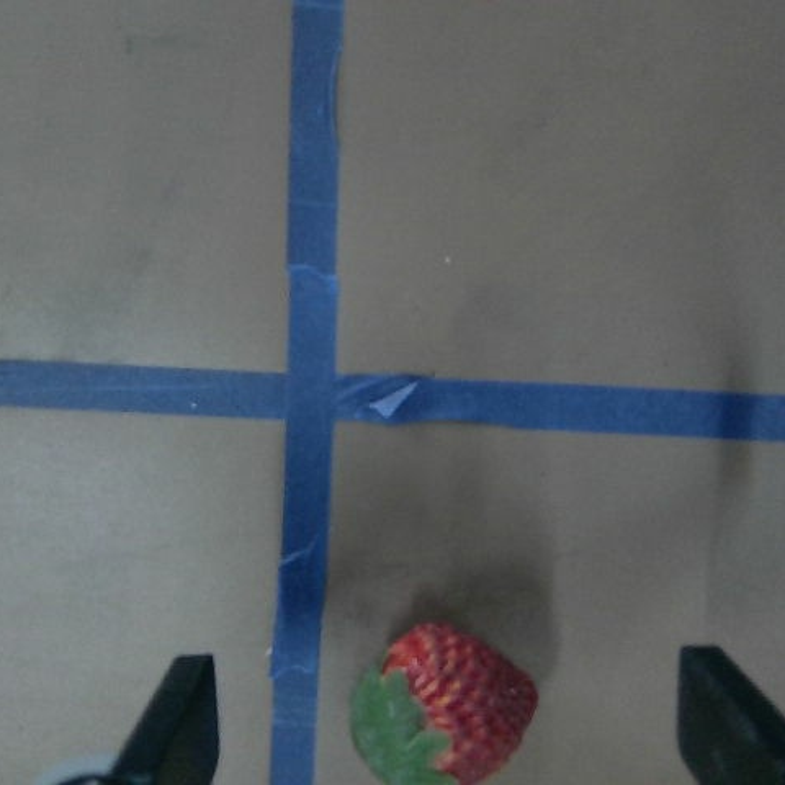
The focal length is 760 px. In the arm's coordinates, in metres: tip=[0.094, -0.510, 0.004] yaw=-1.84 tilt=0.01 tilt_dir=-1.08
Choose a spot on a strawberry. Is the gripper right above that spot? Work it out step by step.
Strawberry: at (445, 700)
Where the gripper would land: (442, 668)
Error right in the picture ≈ 0.000 m
Error up in the picture ≈ 0.000 m
Picture right, in the arm's axes = (cos(yaw), sin(yaw)) = (cos(-1.84), sin(-1.84)) = (-0.266, -0.964)
Picture up, in the arm's axes = (-sin(yaw), cos(yaw)) = (0.964, -0.266)
Move = error right · picture right + error up · picture up = 0.000 · (-0.266, -0.964) + 0.000 · (0.964, -0.266) = (0.000, 0.000) m
New position = tip + move = (0.094, -0.510) + (0.000, 0.000) = (0.094, -0.510) m
Length of the move = √(0.000² + 0.000²) = 0.000 m
Lined up (within 0.02 m)? 0.000 < 0.02, so yes
